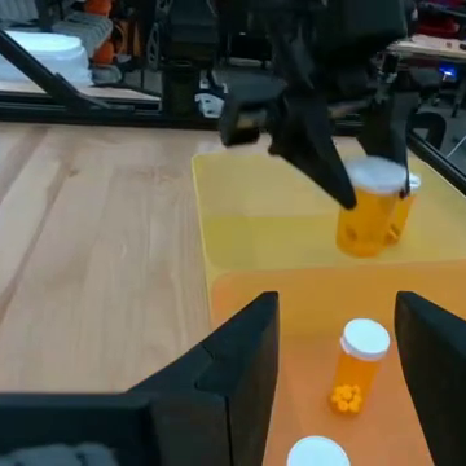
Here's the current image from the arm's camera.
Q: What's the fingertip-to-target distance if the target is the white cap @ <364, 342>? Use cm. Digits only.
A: 13.3
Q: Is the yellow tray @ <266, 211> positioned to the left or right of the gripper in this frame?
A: left
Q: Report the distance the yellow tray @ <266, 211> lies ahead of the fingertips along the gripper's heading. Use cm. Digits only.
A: 33.1
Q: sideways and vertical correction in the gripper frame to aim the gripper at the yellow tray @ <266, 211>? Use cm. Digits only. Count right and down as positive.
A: (-4.3, 7.8)
